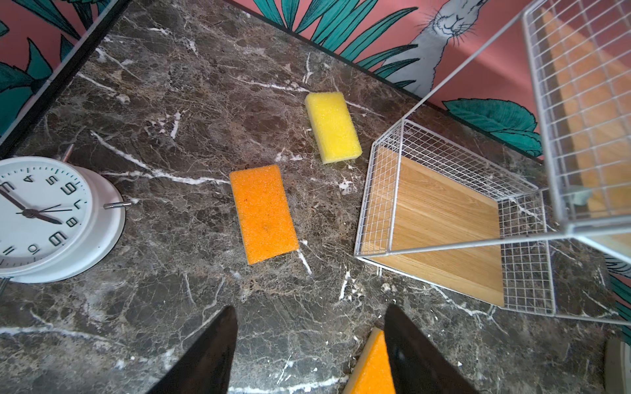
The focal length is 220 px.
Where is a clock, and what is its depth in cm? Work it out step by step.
Location: (60, 231)
Edge pixels: (62, 162), (62, 279)
Apparent span = 279 - 162 = 117 px
True span: about 10.9 cm
Depth = focal length * true span / apparent span = 220 * 10.9 / 117 = 20.5 cm
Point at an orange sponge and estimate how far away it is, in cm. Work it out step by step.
Location: (268, 231)
Edge pixels: (254, 168), (273, 256)
Apparent span = sqrt((273 - 254)^2 + (256 - 168)^2) = 90 px
True span: about 11.5 cm
Depth = focal length * true span / apparent span = 220 * 11.5 / 90 = 28.1 cm
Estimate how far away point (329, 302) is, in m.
0.31
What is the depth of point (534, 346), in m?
0.40
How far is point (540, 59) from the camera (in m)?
0.17
